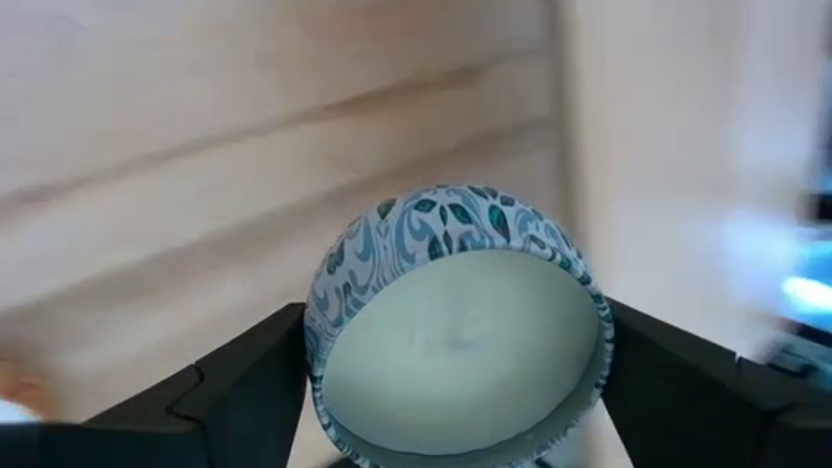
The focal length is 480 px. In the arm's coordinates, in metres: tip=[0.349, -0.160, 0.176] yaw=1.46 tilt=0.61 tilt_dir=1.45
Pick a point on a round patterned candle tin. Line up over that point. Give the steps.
Round patterned candle tin: pixel (455, 330)
Spot straight below the gripper: (442, 316)
Offset right in the picture ~ -0.009 m (measured parallel to the ground, though from here the point appears right of the landing spot)
Offset up in the picture ~ 0.006 m (measured parallel to the ground, though from here the point appears below the landing spot)
Picture right, in the arm's axes = (cos(yaw), sin(yaw)) = (cos(1.46), sin(1.46)) = (0.111, 0.994)
Picture up, in the arm's axes = (-sin(yaw), cos(yaw)) = (-0.994, 0.111)
Move = offset right * picture right + offset up * picture up = -0.009 * (0.111, 0.994) + 0.006 * (-0.994, 0.111) = (-0.007, -0.008) m
Goal = tip + move = (0.349, -0.160) + (-0.007, -0.008) = (0.342, -0.168) m
Distance to move = sqrt((-0.007)**2 + (-0.008)**2) = 0.011 m
Lined up to begin with (within 0.02 m)? 0.011 < 0.02, so yes
